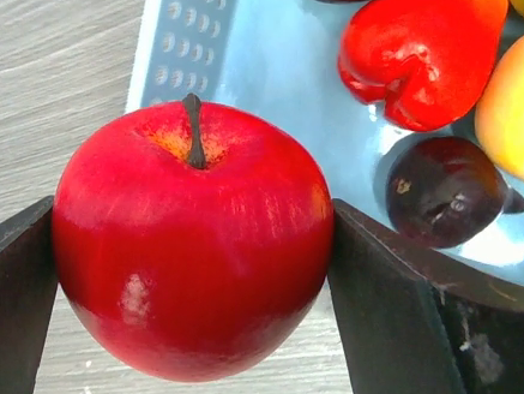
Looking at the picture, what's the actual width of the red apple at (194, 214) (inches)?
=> Approximately 2.7 inches.
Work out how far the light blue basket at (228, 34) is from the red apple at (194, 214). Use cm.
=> Approximately 18.5 centimetres.
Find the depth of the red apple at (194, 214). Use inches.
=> Approximately 4.0 inches.
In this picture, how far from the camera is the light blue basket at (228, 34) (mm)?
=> Approximately 268 millimetres.
